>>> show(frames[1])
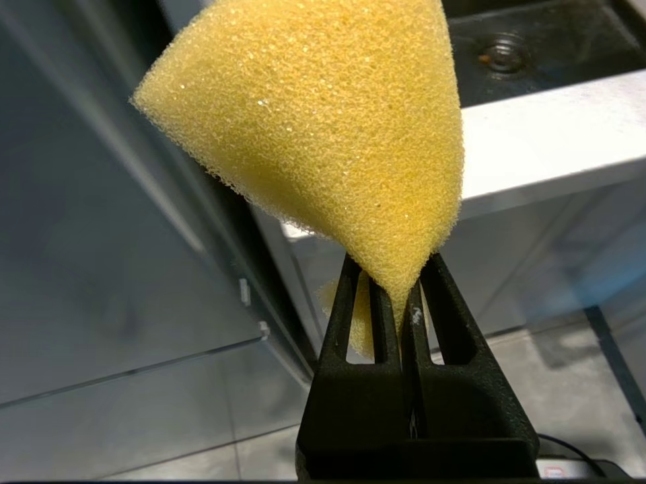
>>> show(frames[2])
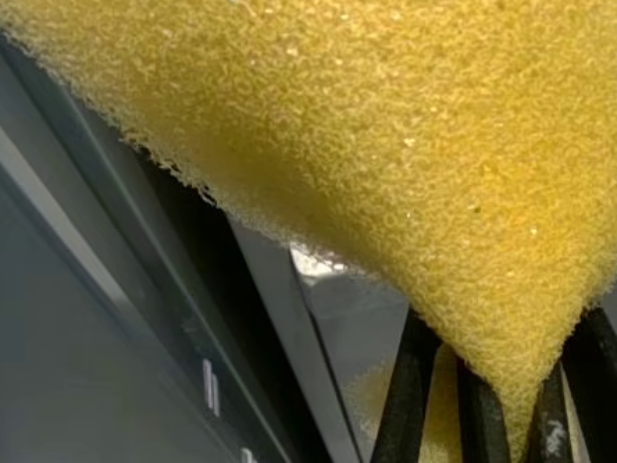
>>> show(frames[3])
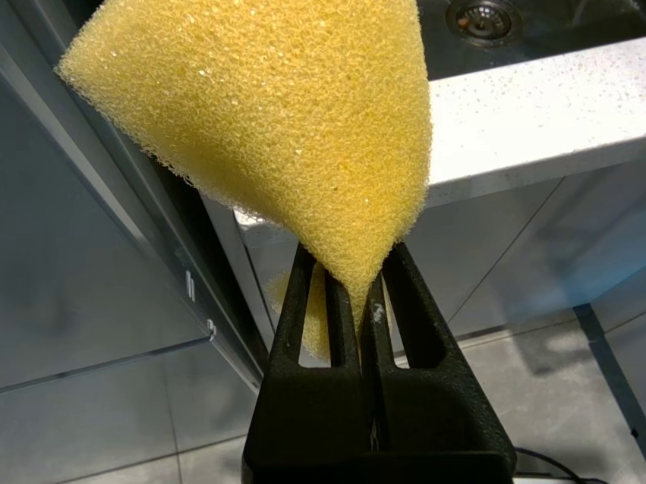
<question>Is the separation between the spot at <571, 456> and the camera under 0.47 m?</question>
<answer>no</answer>
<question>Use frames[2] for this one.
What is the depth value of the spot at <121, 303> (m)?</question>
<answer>0.335 m</answer>
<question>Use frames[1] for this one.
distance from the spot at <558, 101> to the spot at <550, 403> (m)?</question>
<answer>0.966 m</answer>
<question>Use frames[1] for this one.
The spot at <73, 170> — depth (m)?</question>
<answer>0.241 m</answer>
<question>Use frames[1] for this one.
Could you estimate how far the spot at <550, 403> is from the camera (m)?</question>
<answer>1.109 m</answer>
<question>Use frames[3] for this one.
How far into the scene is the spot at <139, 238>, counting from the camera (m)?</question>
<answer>0.318 m</answer>
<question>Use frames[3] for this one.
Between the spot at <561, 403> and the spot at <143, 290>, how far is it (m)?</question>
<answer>1.118 m</answer>
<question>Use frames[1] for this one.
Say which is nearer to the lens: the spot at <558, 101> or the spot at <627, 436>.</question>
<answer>the spot at <558, 101></answer>
